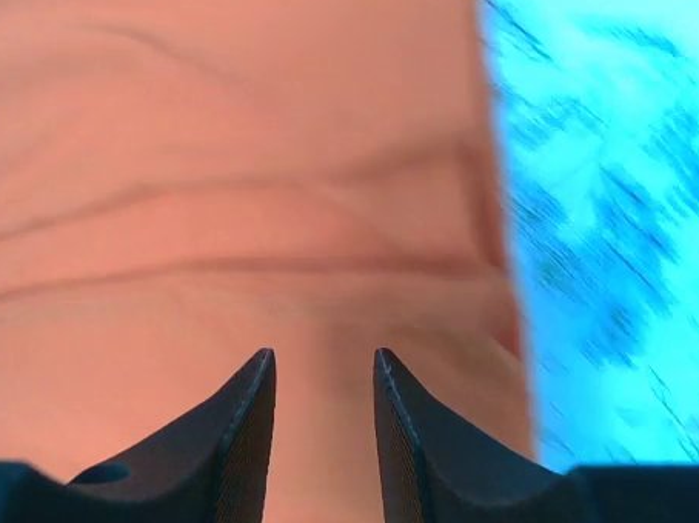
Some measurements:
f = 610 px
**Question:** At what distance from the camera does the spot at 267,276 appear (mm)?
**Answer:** Somewhere near 192mm.

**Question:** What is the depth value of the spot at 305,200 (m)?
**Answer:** I'd say 0.184m.

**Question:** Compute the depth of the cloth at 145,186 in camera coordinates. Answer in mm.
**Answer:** Maybe 201mm.

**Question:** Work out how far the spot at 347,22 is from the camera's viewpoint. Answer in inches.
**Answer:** Around 6.8in.

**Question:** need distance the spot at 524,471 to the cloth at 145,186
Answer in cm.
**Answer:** It's about 16.2cm.

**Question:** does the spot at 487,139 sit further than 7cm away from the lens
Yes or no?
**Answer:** yes

